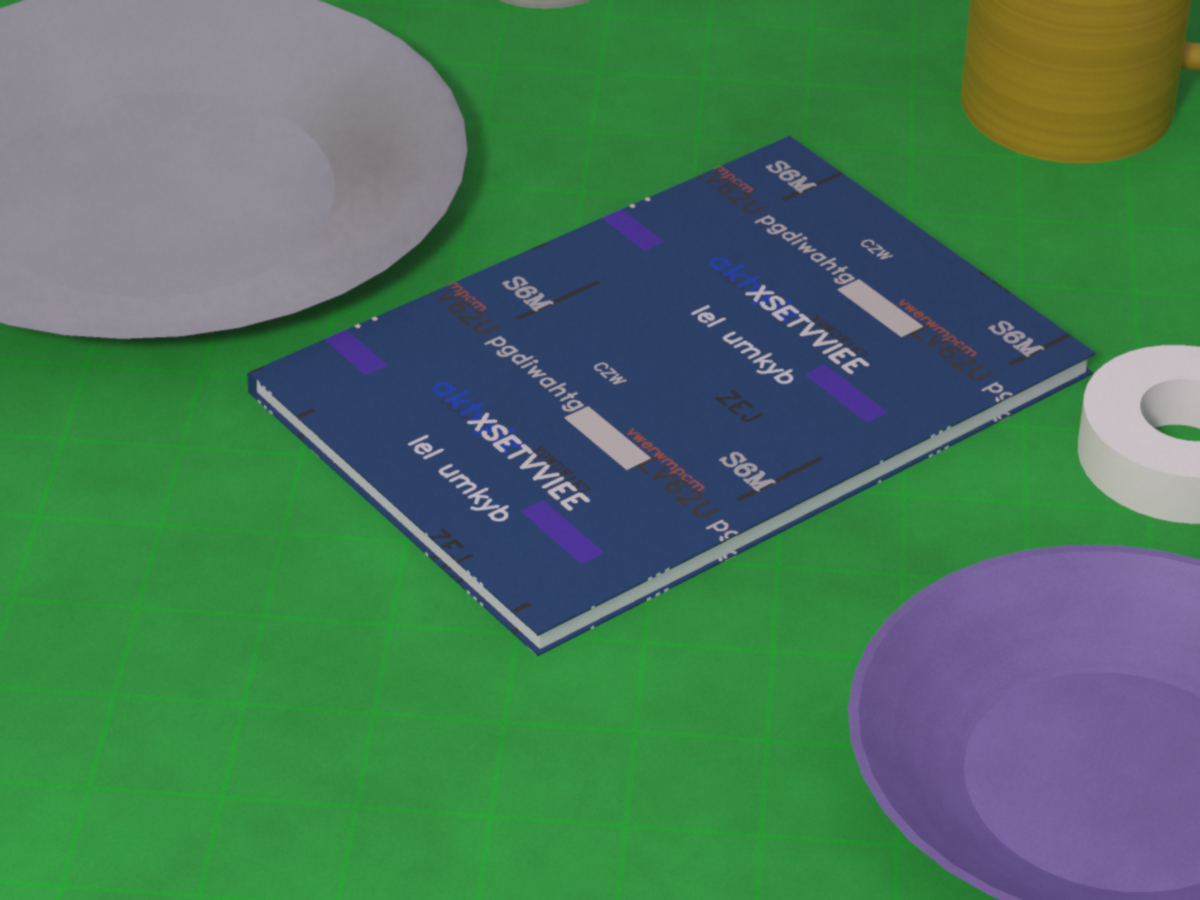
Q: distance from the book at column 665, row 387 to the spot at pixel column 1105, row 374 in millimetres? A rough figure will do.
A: 143 mm
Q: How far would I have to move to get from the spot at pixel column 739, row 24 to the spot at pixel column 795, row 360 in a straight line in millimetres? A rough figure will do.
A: 220 mm
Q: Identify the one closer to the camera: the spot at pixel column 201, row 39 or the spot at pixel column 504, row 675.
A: the spot at pixel column 504, row 675
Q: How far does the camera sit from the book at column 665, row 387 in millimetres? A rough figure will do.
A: 1137 mm
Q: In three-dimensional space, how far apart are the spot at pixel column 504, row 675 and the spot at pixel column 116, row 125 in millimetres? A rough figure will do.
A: 318 mm
